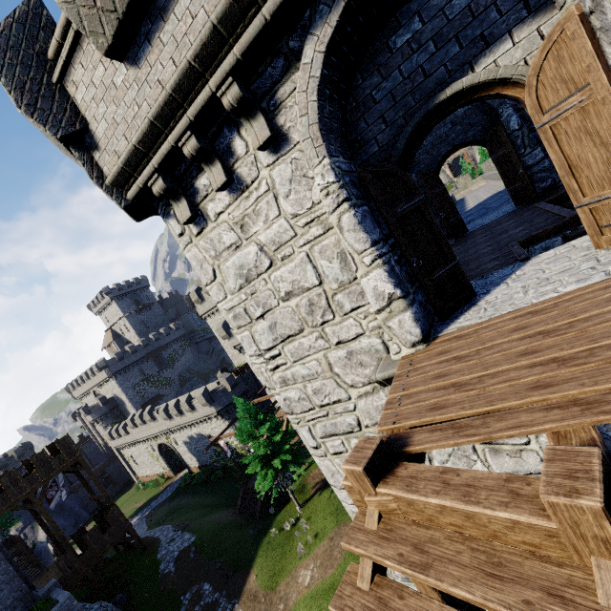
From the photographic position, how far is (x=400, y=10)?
413 centimetres

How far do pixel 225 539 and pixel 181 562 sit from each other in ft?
12.5

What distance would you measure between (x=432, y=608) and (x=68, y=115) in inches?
299

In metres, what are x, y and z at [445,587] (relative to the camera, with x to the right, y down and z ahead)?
(0.81, 1.63, 1.77)

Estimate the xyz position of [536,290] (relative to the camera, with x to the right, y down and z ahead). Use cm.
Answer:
(299, -19, 396)

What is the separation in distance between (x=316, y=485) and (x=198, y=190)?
29.1 meters

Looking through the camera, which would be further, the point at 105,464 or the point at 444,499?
the point at 105,464

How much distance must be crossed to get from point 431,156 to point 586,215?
313 inches

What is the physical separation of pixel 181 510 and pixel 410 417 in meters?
45.0

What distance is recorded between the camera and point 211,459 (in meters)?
44.5

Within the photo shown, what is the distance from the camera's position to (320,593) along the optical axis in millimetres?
18703

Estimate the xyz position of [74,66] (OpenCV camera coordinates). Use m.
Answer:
(-3.65, -3.79, 4.84)

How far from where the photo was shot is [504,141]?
936cm

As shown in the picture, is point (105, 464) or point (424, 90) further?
point (105, 464)

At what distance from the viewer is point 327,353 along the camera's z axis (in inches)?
207

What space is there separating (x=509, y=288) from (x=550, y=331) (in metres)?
1.67

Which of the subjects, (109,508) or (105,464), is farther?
(105,464)

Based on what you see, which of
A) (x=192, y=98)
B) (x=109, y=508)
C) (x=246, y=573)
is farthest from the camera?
(x=109, y=508)

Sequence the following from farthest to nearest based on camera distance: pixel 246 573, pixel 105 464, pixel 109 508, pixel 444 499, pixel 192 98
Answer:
pixel 105 464, pixel 109 508, pixel 246 573, pixel 192 98, pixel 444 499

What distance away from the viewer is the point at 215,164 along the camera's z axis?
4.79m

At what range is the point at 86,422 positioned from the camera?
64.3 metres

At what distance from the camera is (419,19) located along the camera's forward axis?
13.4 ft

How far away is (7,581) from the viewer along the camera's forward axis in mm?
20859
